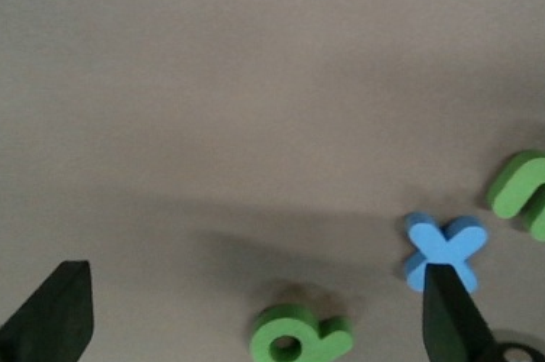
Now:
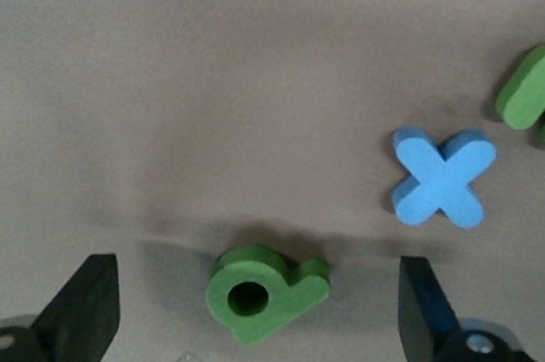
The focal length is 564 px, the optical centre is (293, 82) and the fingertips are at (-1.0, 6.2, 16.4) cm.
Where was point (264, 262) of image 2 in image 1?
[299, 319]
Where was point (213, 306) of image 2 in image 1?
[256, 355]
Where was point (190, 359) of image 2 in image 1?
out of view
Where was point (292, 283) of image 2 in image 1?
[322, 336]
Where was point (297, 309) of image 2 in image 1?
[325, 358]
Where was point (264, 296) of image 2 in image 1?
[299, 347]
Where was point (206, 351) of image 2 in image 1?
out of view
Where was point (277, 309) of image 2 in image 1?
[309, 358]
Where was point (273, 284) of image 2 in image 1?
[306, 337]
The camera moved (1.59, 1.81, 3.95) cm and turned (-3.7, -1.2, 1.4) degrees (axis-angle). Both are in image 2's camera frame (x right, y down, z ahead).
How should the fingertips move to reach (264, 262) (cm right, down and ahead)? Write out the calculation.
Match in image 1: (299, 319)
Lens distortion: small
Corrected for the turn = (299, 319) rotated by (3.7, 1.2, -1.4) degrees = (316, 277)
Shift in x = 316 - 264 = 52 px
Pixels from centre = 316 - 293 = 23 px
Depth = (focal length * move right - pixels from centre * move ahead) / shift = (564 * 1.59 - 23 * 3.95) / 52 = (896.76 - 90.85) / 52 = 805.91 / 52 = 15.5 cm
Right of the camera = (x - centre x) * depth / focal length = (264 - 293) * 15.5 / 564 = -0.8 cm
Down from the camera = (y - centre y) * depth / focal length = (262 - 82) * 15.5 / 564 = 4.9 cm
From the fingertips = (right, down, depth) - fingertips = (-0.8, 4.9, 15.5) - (-1.0, 6.2, 16.4) = (0.2, -1.3, -0.9) cm
Would closing now pinch that exact spot? maybe
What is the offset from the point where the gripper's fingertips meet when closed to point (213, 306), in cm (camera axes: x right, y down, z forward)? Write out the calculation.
Match in image 1: (256, 355)
Lens distortion: small
Corrected for the turn = (256, 355) rotated by (3.7, 1.2, -1.4) degrees = (275, 312)
Shift in x = 275 - 213 = 62 px
Pixels from centre = 275 - 293 = -18 px
Depth = (focal length * move right - pixels from centre * move ahead) / shift = (564 * 1.59 - (-18) * 3.95) / 62 = (896.76 - (-71.1)) / 62 = 967.86 / 62 = 15.6 cm
Right of the camera = (x - centre x) * depth / focal length = (213 - 293) * 15.6 / 564 = -2.2 cm
Down from the camera = (y - centre y) * depth / focal length = (306 - 82) * 15.6 / 564 = 6.2 cm
From the fingertips = (right, down, depth) - fingertips = (-2.2, 6.2, 15.6) - (-1.0, 6.2, 16.4) = (-1.2, 0.0, -0.8) cm
Would closing now pinch that exact spot? yes
